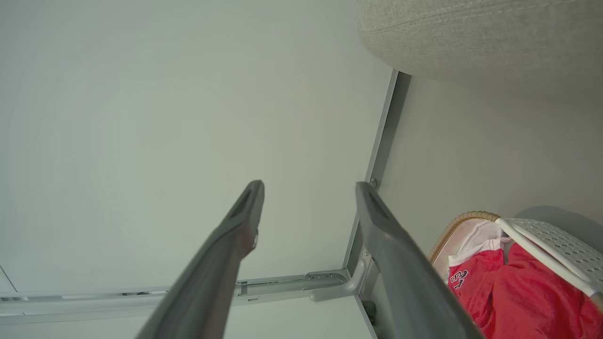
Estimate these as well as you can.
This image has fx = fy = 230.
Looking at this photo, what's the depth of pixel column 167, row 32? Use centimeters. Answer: ~52.4 cm.
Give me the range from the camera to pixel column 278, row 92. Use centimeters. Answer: ~62.8 cm.
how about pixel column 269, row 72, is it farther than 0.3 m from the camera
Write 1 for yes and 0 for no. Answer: 1
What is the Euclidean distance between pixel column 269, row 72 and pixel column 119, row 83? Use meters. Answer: ~0.364 m.
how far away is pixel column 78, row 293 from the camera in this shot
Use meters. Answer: ~0.763 m.
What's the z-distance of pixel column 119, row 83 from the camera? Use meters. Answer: ~0.545 m.
